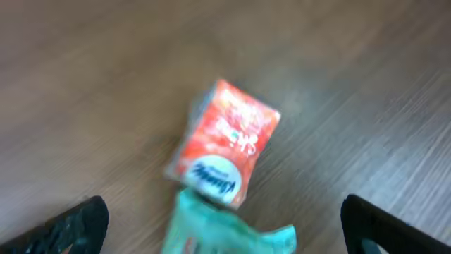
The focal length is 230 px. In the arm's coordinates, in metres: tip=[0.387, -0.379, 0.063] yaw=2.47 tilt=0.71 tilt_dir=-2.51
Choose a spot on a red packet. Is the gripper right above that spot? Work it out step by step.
Red packet: pixel (225, 144)
Spot straight below the gripper: (206, 198)
Offset right in the picture ~ 0.011 m
Offset up in the picture ~ 0.033 m
Picture right, in the arm's axes = (cos(yaw), sin(yaw)) = (cos(2.47), sin(2.47)) = (-0.783, 0.622)
Picture up, in the arm's axes = (-sin(yaw), cos(yaw)) = (-0.622, -0.783)
Move = offset right * picture right + offset up * picture up = 0.011 * (-0.783, 0.622) + 0.033 * (-0.622, -0.783) = (-0.029, -0.019) m
Goal = tip + move = (0.387, -0.379) + (-0.029, -0.019) = (0.358, -0.398) m
Length of the move = sqrt((-0.029)**2 + (-0.019)**2) = 0.035 m
Lined up (within 0.02 m)? 0.035 >= 0.02, so no
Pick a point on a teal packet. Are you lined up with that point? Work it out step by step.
Teal packet: pixel (225, 229)
Spot straight below the gripper: (206, 198)
Offset right in the picture ~ 0.011 m
Offset up in the picture ~ -0.018 m
Picture right, in the arm's axes = (cos(yaw), sin(yaw)) = (cos(2.47), sin(2.47)) = (-0.783, 0.622)
Picture up, in the arm's axes = (-sin(yaw), cos(yaw)) = (-0.622, -0.783)
Move = offset right * picture right + offset up * picture up = 0.011 * (-0.783, 0.622) + (-0.018) * (-0.622, -0.783) = (0.003, 0.021) m
Goal = tip + move = (0.387, -0.379) + (0.003, 0.021) = (0.390, -0.358) m
Length of the move = sqrt(0.003**2 + 0.021**2) = 0.021 m
Lined up (within 0.02 m)? 0.021 >= 0.02, so no
